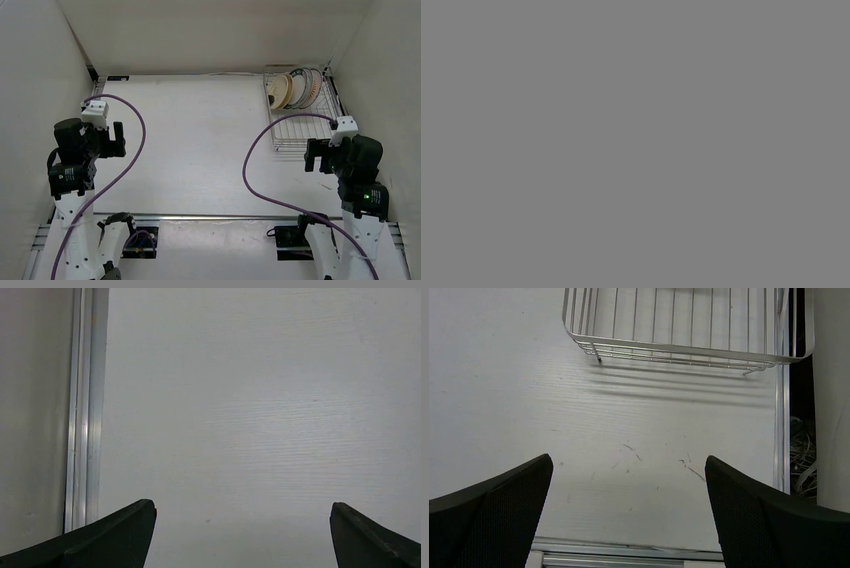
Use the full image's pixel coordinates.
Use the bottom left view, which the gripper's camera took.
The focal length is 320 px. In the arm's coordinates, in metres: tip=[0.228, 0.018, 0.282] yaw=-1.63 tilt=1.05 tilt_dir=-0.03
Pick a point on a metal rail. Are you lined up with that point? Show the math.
Metal rail: pixel (84, 396)
Going straight down, the gripper lands at: (257, 518)
Gap right in the image ≈ -0.253 m
Gap up in the image ≈ 0.174 m
Image right, in the arm's axes = (cos(yaw), sin(yaw)) = (cos(-1.63), sin(-1.63)) = (-0.059, -0.998)
Image up, in the arm's axes = (-sin(yaw), cos(yaw)) = (0.998, -0.059)
Move = gap right × image right + gap up × image up = -0.253 × (-0.059, -0.998) + 0.174 × (0.998, -0.059) = (0.189, 0.242) m
Goal = tip + move = (0.228, 0.018) + (0.189, 0.242) = (0.417, 0.260) m
Length of the move = √(0.189² + 0.242²) = 0.307 m
Lined up (within 0.02 m)? 0.307 ≥ 0.02, so no
